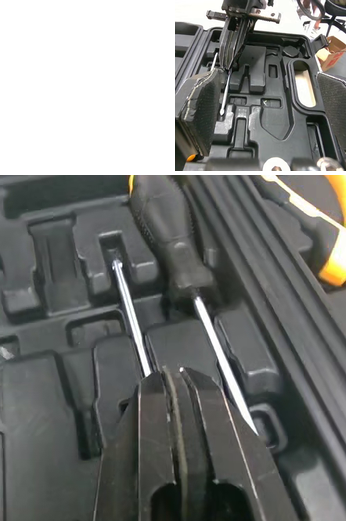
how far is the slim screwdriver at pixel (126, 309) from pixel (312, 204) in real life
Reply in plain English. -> The actual distance between pixel (312, 204) and the slim screwdriver at pixel (126, 309) is close to 10.1 cm.
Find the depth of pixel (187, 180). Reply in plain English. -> Pixel (187, 180) appears at a camera distance of 15.2 cm.
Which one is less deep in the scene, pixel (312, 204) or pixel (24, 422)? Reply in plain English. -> Between pixel (312, 204) and pixel (24, 422), the one closer to the camera is pixel (24, 422).
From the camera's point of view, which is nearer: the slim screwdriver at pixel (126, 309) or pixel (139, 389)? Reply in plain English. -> Looking at the slim screwdriver at pixel (126, 309) and pixel (139, 389), what sits nearer the lens is pixel (139, 389).
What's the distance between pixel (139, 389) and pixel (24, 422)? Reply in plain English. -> distance from pixel (139, 389) to pixel (24, 422) is roughly 4.8 cm
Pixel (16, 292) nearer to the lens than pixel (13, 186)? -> yep
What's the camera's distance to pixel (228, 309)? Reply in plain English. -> The distance between the lens and pixel (228, 309) is 12.4 cm.
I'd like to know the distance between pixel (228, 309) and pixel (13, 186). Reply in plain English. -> A straight line from pixel (228, 309) to pixel (13, 186) would be 12.4 cm long.
